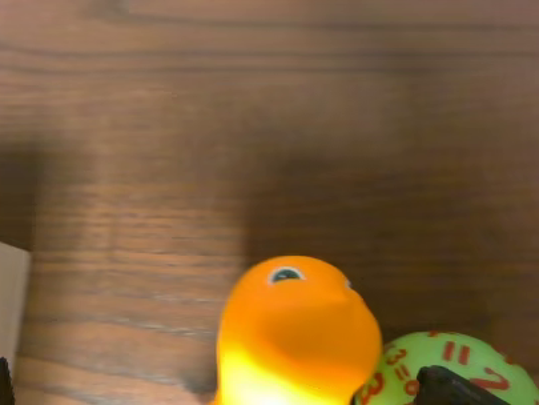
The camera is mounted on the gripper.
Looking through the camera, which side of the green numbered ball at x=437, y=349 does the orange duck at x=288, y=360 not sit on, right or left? right
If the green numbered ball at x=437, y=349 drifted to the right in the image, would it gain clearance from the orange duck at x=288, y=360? yes
